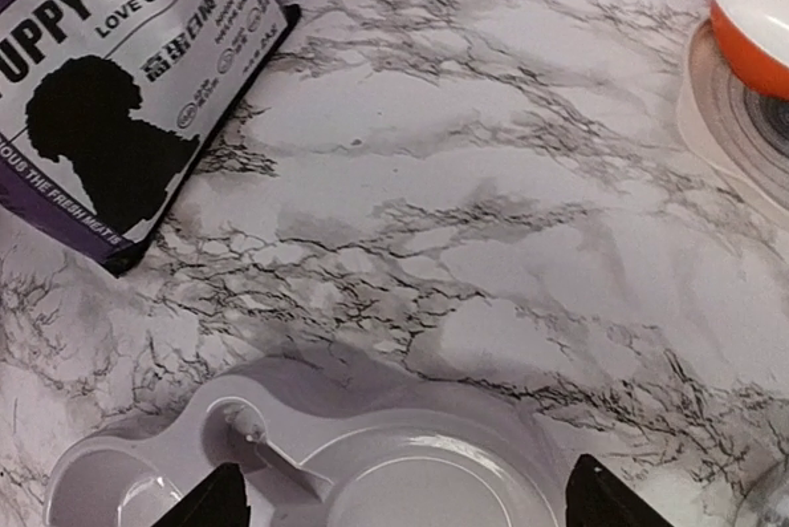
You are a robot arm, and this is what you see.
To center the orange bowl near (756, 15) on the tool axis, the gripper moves 10.0 inches to the right and 5.7 inches up.
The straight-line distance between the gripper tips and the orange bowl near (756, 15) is 14.3 inches.
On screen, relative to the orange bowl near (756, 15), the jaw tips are lower.
